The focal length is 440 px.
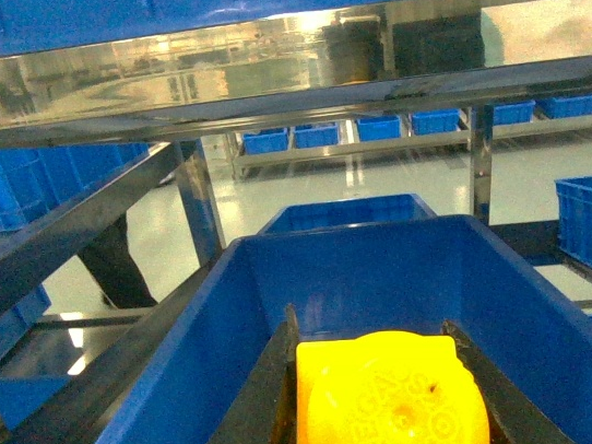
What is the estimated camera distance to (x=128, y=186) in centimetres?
82.6

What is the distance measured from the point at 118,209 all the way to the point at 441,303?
562 millimetres

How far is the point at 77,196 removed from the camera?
0.735 meters

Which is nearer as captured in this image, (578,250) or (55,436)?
(55,436)

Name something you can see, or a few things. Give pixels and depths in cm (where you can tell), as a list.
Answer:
- yellow block (393, 417): 6.3 cm
- deep blue crate (241, 330)

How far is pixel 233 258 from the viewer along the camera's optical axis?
616 millimetres

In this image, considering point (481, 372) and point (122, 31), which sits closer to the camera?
point (481, 372)

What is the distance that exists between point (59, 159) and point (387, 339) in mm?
767

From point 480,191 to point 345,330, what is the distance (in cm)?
51.3

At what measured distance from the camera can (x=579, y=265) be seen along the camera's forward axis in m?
0.903

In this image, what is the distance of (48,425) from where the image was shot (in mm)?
519

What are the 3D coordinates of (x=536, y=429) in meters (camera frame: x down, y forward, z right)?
(0.031, 0.062, 0.036)

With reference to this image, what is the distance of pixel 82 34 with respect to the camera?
0.284m

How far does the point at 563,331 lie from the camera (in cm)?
33.9

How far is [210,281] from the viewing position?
53.4 centimetres

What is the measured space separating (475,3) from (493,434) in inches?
8.73

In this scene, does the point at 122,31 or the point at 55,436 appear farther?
the point at 55,436

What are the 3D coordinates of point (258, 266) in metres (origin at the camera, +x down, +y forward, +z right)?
(0.068, 0.672, -0.056)
